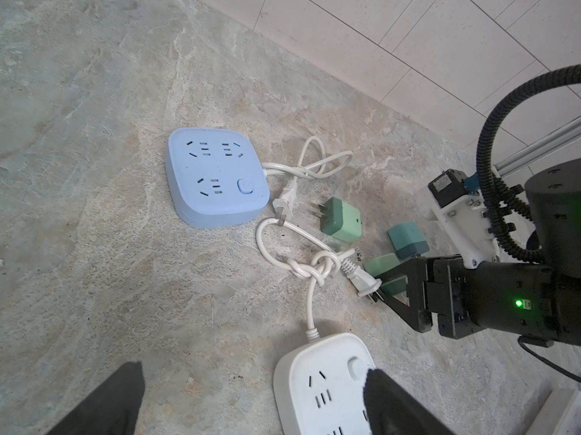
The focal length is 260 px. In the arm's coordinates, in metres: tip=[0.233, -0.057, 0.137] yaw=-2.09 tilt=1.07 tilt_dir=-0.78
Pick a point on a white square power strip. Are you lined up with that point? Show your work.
White square power strip: at (322, 390)
Where the gripper would land if it went straight down: (174, 386)
Error right in the image ~ 0.113 m
Error up in the image ~ -0.003 m
Image right, in the arm's axes = (cos(yaw), sin(yaw)) = (cos(-2.09), sin(-2.09)) = (-0.496, -0.868)
Image up, in the arm's axes = (-sin(yaw), cos(yaw)) = (0.868, -0.496)
Move = error right * image right + error up * image up = 0.113 * (-0.496, -0.868) + (-0.003) * (0.868, -0.496) = (-0.059, -0.097) m
New position = tip + move = (0.233, -0.057) + (-0.059, -0.097) = (0.174, -0.154) m
Length of the move = sqrt((-0.059)**2 + (-0.097)**2) = 0.114 m
Lined up (within 0.02 m)? 0.114 >= 0.02, so no
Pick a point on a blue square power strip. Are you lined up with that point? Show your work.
Blue square power strip: at (215, 176)
Where the gripper would land if it went straight down: (174, 386)
Error right in the image ~ 0.009 m
Error up in the image ~ 0.166 m
Image right, in the arm's axes = (cos(yaw), sin(yaw)) = (cos(-2.09), sin(-2.09)) = (-0.496, -0.868)
Image up, in the arm's axes = (-sin(yaw), cos(yaw)) = (0.868, -0.496)
Move = error right * image right + error up * image up = 0.009 * (-0.496, -0.868) + 0.166 * (0.868, -0.496) = (0.140, -0.090) m
New position = tip + move = (0.233, -0.057) + (0.140, -0.090) = (0.373, -0.147) m
Length of the move = sqrt(0.140**2 + (-0.090)**2) = 0.166 m
Lined up (within 0.02 m)? 0.166 >= 0.02, so no
